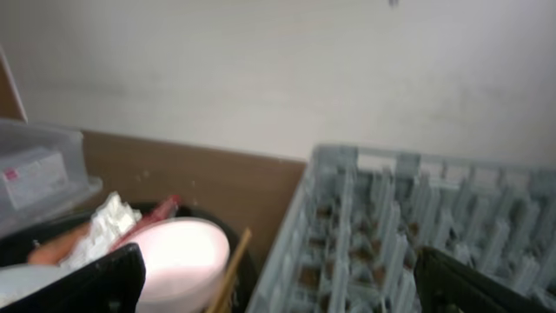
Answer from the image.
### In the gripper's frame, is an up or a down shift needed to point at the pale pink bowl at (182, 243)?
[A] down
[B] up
[A] down

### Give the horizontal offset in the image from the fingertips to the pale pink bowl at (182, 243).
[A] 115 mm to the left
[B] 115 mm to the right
[A] 115 mm to the left

